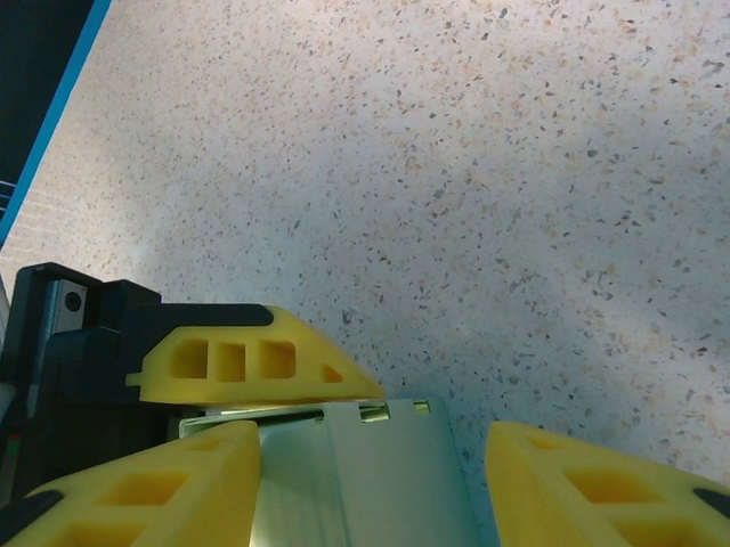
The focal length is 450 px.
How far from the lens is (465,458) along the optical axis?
17.5cm

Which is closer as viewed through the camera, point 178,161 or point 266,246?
point 266,246

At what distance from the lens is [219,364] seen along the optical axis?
11.9 centimetres

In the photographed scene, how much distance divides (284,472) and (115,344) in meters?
0.059

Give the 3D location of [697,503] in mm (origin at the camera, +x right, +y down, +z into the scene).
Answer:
(45, 31, 60)

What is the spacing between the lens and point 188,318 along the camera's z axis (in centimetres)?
12.1

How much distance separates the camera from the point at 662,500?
61 millimetres

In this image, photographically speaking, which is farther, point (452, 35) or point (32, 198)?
point (32, 198)

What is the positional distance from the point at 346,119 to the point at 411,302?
109 millimetres

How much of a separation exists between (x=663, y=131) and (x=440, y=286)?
98 mm

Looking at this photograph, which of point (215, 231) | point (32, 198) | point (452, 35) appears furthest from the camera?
point (32, 198)

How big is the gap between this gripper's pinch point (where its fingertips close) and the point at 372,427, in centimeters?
2.5

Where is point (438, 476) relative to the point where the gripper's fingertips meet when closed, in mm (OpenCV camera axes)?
(23, 33, 57)

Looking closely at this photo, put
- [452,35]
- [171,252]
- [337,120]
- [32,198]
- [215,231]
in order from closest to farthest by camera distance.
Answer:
[452,35], [337,120], [215,231], [171,252], [32,198]

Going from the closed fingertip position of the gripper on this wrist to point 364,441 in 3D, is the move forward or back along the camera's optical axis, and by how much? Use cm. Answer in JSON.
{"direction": "forward", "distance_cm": 1.9}

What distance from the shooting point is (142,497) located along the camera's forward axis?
74mm

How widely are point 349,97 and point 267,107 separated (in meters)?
0.067

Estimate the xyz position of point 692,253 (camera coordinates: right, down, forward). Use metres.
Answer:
(0.106, -0.008, 0.143)

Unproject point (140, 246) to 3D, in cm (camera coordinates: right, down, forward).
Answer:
(-17.4, -2.4, 34.2)

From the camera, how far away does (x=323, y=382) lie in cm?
12.3

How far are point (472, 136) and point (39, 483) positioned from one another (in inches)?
7.49

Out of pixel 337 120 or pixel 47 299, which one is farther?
pixel 337 120

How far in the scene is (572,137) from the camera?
0.171 m

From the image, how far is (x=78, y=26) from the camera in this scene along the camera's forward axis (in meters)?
0.515

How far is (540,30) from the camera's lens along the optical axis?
0.185 metres

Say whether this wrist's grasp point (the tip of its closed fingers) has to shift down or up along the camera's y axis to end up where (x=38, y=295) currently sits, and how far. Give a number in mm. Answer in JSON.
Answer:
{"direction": "up", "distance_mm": 29}

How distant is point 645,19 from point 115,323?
0.707ft
